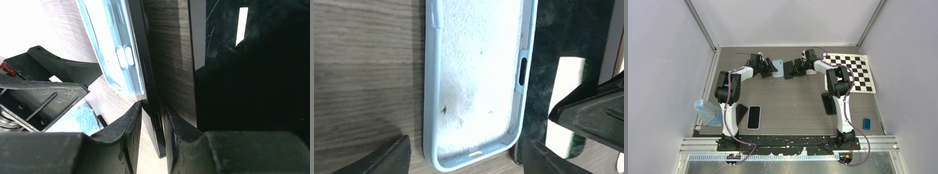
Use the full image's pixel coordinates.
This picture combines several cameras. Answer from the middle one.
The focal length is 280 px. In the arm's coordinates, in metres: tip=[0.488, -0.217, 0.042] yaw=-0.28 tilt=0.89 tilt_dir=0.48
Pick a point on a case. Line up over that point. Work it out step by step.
Case: pixel (476, 61)
Where the gripper would land: (442, 132)
Offset right in the picture ≈ 0.024 m
Offset up in the picture ≈ 0.038 m
Picture right, in the arm's axes = (cos(yaw), sin(yaw)) = (cos(-0.28), sin(-0.28)) = (0.961, -0.276)
Picture up, in the arm's axes = (-sin(yaw), cos(yaw)) = (0.276, 0.961)
Move = offset right * picture right + offset up * picture up = 0.024 * (0.961, -0.276) + 0.038 * (0.276, 0.961) = (0.034, 0.030) m
New position = tip + move = (0.488, -0.217) + (0.034, 0.030) = (0.522, -0.187) m
Distance to move = sqrt(0.034^2 + 0.030^2) = 0.045 m
Already lined up (within 0.02 m)? 0.045 >= 0.02, so no
